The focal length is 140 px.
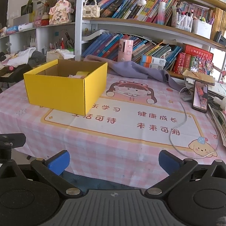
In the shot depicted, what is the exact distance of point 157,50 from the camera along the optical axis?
76.9 centimetres

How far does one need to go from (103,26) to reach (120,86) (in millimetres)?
636

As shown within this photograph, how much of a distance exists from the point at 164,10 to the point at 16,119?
0.896m

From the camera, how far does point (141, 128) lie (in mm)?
387

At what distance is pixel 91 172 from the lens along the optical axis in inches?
16.07

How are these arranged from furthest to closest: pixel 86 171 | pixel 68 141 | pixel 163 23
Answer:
pixel 163 23
pixel 86 171
pixel 68 141

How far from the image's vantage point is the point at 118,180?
0.398 metres

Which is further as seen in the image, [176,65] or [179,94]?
[176,65]

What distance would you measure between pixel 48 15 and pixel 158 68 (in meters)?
0.877

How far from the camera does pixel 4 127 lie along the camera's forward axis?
428 mm

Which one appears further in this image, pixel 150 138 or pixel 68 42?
pixel 68 42

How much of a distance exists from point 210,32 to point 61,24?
939 mm

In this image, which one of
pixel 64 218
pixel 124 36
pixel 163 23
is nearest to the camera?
pixel 64 218

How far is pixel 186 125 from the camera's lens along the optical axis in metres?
0.418

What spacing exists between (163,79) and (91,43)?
0.561m

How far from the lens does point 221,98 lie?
0.510 m

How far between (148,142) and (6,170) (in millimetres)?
323

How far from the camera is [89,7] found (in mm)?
652

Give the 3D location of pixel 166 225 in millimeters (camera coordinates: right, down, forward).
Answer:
(19, 39, 34)

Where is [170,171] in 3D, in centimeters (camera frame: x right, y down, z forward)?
(4.8, 4.8, 10.1)

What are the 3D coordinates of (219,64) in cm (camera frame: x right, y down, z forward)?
(67.7, -31.6, 64.8)

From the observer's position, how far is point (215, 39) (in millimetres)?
557

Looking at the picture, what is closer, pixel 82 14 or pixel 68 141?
pixel 68 141
